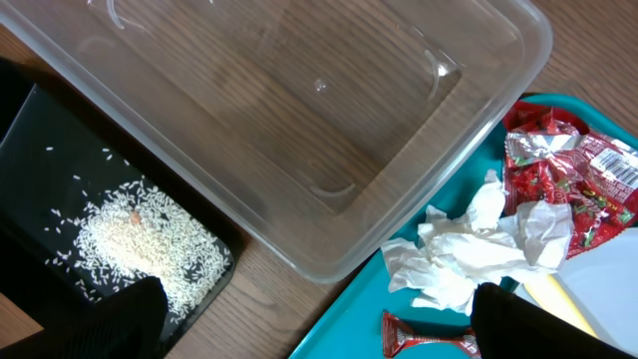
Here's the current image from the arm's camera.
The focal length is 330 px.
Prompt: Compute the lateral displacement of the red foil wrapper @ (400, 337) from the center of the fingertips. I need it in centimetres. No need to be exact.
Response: 7 cm right

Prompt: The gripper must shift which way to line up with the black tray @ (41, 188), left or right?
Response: Left

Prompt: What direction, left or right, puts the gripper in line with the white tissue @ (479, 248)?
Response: Right

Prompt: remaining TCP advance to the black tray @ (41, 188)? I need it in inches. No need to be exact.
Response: Around 8 in

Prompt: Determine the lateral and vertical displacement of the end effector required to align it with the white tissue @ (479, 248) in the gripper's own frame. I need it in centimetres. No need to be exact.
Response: 11 cm right / 7 cm down

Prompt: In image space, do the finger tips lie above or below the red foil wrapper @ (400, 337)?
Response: Above

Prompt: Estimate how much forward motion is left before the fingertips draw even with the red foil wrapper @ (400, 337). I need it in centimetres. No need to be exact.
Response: Around 11 cm

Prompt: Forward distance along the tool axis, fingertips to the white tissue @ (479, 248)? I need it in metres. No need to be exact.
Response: Around 0.11 m

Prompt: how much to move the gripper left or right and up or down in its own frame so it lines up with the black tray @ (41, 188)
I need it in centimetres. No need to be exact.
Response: 27 cm left / 7 cm down

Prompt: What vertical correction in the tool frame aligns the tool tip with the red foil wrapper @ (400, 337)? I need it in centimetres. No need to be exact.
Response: 16 cm down

